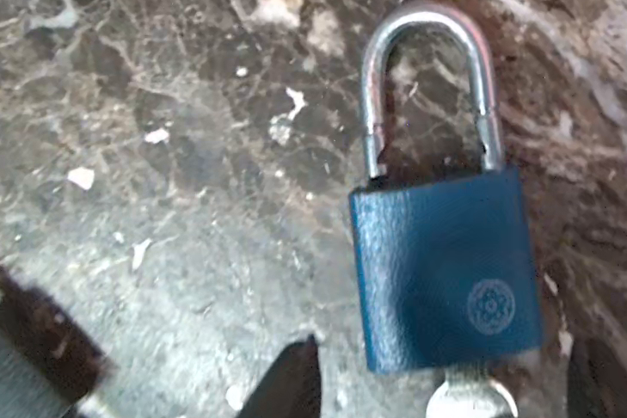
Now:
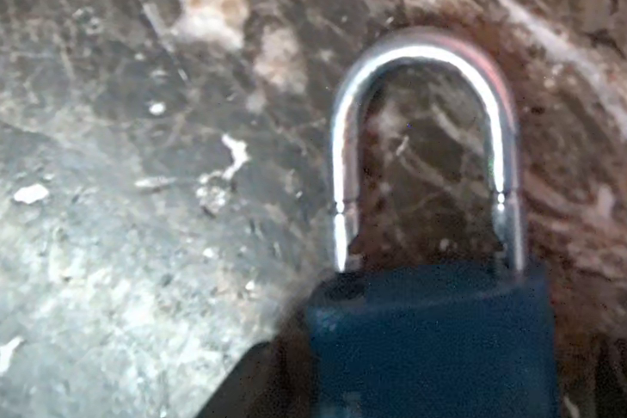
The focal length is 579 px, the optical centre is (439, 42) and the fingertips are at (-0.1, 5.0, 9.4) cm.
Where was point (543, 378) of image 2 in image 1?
[520, 240]
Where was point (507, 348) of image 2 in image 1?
[491, 218]
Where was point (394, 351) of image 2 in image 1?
[408, 222]
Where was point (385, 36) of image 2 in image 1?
[397, 9]
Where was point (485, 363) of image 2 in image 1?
[475, 229]
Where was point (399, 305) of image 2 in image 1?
[411, 190]
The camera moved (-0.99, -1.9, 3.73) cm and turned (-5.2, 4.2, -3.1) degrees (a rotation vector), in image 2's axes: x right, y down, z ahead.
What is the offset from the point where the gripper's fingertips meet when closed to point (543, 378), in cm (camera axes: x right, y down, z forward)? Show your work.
Match in image 1: (520, 240)
Lens distortion: small
With the camera's turn undone = (520, 240) rotated by (5.2, -4.2, 3.1) degrees = (466, 185)
Parallax in y = 185 − 378 = -193 px
Pixels from centre = 185 − 42 = 143 px
Depth = (focal length × move down − pixels from centre × move ahead) ÷ parallax = (579 × (-1.9) − 143 × 3.73) ÷ (-193) = (-1100.1 − 533.39) ÷ (-193) = -1633.49 ÷ (-193) = 8.5 cm
Right of the camera ≈ 1.5 cm
Down from the camera ≈ 4.6 cm
From the fingertips = (right, down, depth) − fingertips = (1.5, 4.6, 8.5) − (-0.1, 5.0, 9.4) = (1.6, -0.4, -0.9) cm
Between the fingers? yes
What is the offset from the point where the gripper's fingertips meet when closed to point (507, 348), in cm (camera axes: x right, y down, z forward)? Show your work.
Match in image 1: (491, 218)
Lens distortion: small
With the camera's turn undone = (491, 218) rotated by (5.2, -4.2, 3.1) degrees = (440, 163)
Parallax in y = 163 − 348 = -185 px
Pixels from centre = 163 − 42 = 121 px
Depth = (focal length × move down − pixels from centre × move ahead) ÷ parallax = (579 × (-1.9) − 121 × 3.73) ÷ (-185) = (-1100.1 − 451.33) ÷ (-185) = -1551.43 ÷ (-185) = 8.4 cm
Right of the camera ≈ 1.0 cm
Down from the camera ≈ 4.1 cm
From the fingertips = (right, down, depth) − fingertips = (1.0, 4.1, 8.4) − (-0.1, 5.0, 9.4) = (1.1, -0.9, -1.0) cm
Between the fingers? maybe
